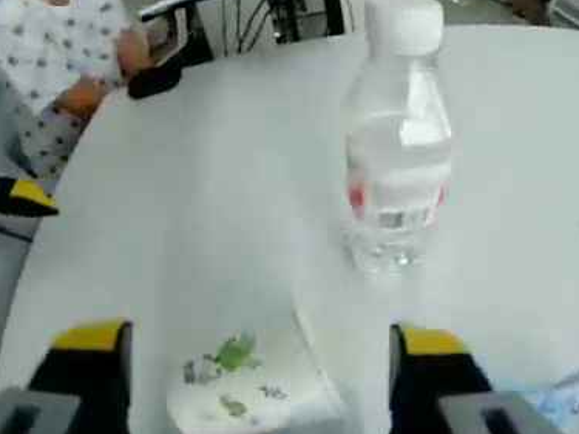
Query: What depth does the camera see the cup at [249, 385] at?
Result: It's 135 mm away.
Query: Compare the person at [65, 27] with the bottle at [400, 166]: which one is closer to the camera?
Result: The bottle is closest.
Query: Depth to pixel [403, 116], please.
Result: 124 mm from the camera.
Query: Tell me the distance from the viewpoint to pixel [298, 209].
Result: That's 274 mm.
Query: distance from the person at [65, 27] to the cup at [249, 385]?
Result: I get 690 mm.
